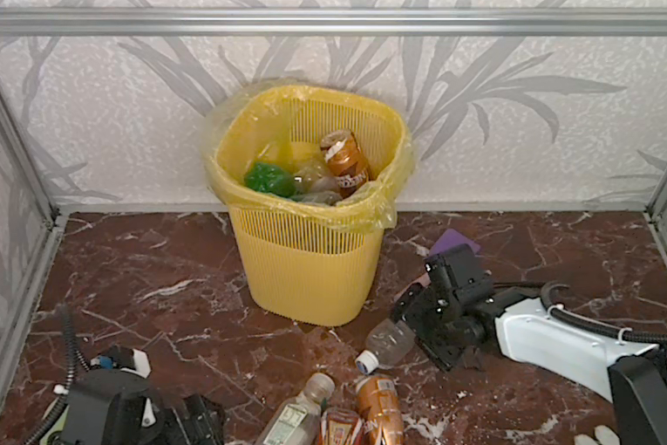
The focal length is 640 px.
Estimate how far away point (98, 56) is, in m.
1.035
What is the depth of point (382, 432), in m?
0.894
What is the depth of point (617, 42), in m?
1.029
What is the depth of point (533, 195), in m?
1.284
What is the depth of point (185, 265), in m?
1.159
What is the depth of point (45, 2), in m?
0.963
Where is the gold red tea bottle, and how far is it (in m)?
(336, 441), 0.880 m
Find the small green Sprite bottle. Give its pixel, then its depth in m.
(270, 178), 1.002 m
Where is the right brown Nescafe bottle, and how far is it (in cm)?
(348, 165), 101.0 cm
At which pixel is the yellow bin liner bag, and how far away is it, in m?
(246, 119), 0.962 m
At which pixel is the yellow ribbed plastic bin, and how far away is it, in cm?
(321, 257), 90.4 cm
